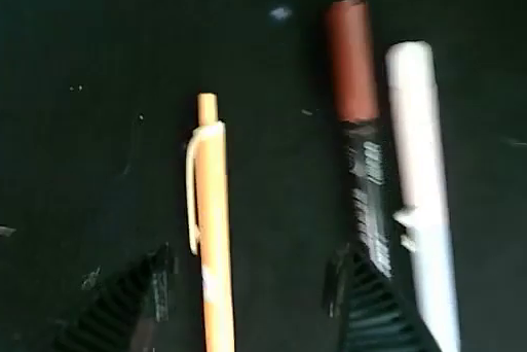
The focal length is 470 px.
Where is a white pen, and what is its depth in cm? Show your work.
Location: (412, 85)
Edges: (403, 210), (446, 206)
Apparent span = √((446 − 403)² + (210 − 206)²) = 43 px
True span ≈ 1.7 cm
Depth = focal length × true span / apparent span = 470 × 1.7 / 43 = 18.6 cm
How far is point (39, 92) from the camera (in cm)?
15.5
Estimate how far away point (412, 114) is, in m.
0.17
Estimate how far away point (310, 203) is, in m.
0.18
